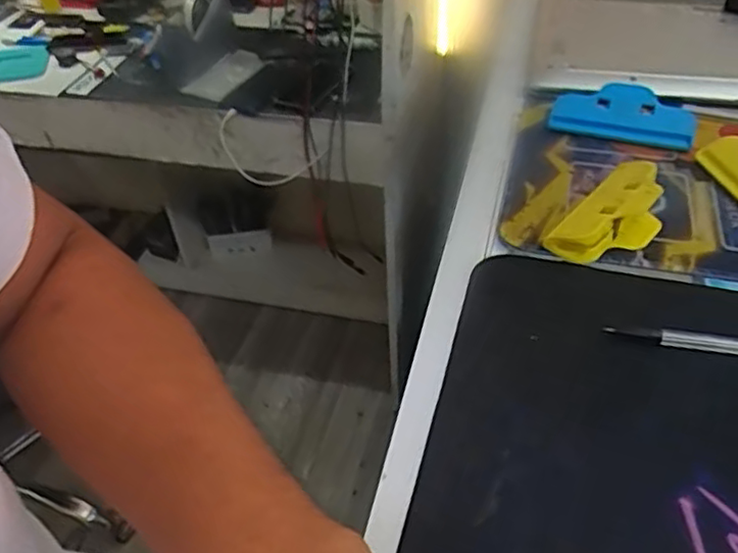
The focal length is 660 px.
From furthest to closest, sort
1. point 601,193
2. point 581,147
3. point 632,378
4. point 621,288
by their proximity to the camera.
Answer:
point 581,147
point 601,193
point 621,288
point 632,378

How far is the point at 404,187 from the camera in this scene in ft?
3.779

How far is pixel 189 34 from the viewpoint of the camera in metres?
1.144

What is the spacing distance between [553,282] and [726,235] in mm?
112

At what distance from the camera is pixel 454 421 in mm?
305

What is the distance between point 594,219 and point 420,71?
736mm

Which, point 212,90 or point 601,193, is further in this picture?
point 212,90

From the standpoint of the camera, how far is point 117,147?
3.860 feet

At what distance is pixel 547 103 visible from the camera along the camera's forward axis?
0.511m

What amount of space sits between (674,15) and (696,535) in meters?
0.476

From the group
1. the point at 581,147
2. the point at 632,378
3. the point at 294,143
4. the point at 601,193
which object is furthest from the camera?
the point at 294,143

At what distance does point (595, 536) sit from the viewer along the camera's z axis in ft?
0.895

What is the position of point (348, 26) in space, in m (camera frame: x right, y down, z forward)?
(-0.035, -0.428, 1.127)

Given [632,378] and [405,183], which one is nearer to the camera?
[632,378]

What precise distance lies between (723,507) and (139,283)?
0.282 m

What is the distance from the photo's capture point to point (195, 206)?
1674 mm

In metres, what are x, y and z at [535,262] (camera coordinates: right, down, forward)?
(0.099, -0.008, 0.391)

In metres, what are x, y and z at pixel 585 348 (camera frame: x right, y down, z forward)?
(0.111, 0.037, 0.337)

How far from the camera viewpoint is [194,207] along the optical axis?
167.7 cm

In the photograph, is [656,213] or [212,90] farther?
[212,90]

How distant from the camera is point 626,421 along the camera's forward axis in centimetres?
30.5

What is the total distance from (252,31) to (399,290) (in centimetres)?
57.7

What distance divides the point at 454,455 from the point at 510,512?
34 millimetres
